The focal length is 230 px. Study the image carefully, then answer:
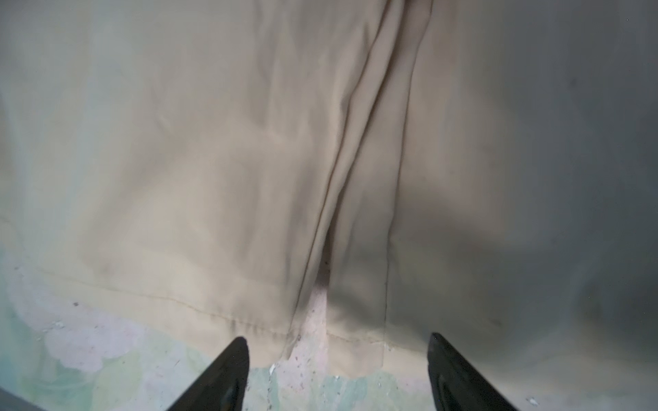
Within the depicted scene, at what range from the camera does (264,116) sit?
0.364 feet

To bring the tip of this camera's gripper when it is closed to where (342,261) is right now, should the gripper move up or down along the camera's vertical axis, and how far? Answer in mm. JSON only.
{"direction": "up", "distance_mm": 25}

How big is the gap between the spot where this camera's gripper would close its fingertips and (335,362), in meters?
0.060

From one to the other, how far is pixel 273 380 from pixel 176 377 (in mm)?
72

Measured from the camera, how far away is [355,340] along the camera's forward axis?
136 mm

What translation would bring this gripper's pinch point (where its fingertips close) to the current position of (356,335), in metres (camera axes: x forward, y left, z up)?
(0.040, -0.015, -0.017)

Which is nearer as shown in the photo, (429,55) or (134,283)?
(429,55)

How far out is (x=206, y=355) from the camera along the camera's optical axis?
0.155 meters

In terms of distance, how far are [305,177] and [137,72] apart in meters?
0.105

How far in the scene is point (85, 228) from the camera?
14.8 cm

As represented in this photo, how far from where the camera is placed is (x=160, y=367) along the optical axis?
0.163 meters

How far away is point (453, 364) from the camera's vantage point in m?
0.075

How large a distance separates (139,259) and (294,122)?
0.429ft

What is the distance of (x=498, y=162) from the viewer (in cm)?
11.1

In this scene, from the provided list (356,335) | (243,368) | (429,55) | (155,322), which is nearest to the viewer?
(243,368)

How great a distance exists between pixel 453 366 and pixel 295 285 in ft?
0.279

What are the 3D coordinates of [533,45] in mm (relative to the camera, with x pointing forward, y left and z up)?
(103, -89, 70)

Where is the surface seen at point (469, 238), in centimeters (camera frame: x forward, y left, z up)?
(11.9, -7.0, -1.3)

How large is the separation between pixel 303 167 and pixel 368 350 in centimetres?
10.5

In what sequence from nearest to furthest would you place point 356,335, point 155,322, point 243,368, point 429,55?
point 243,368, point 429,55, point 356,335, point 155,322

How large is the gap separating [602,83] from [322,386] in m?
0.204

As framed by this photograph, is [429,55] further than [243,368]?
Yes

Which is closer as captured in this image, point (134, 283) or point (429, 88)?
point (429, 88)

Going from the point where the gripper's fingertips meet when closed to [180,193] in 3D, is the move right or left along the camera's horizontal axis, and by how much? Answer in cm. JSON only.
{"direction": "left", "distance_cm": 8.0}

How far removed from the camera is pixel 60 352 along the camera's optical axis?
0.176 metres

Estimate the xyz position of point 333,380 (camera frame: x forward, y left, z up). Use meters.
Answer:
(0.145, 0.000, -0.099)

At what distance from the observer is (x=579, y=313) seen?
0.118 meters
